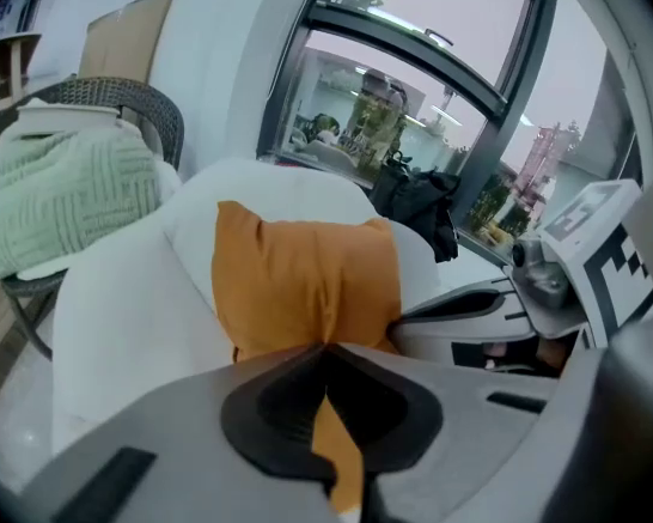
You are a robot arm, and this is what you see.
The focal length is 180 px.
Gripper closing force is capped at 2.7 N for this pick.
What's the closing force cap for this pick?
2.7 N
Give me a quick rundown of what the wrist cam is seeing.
It's an indoor seating area with a white upholstered seat, a pillow on it, and a dark woven chair with pale green textured fabric off to the left. Large dark-framed windows are behind the seat, with a black bag-like item near them. The gripper takes up the bottom of the view, and there's white and grey equipment on the right.
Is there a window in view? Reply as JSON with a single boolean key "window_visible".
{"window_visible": true}
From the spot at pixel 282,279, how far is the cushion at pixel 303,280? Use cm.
1.3 cm
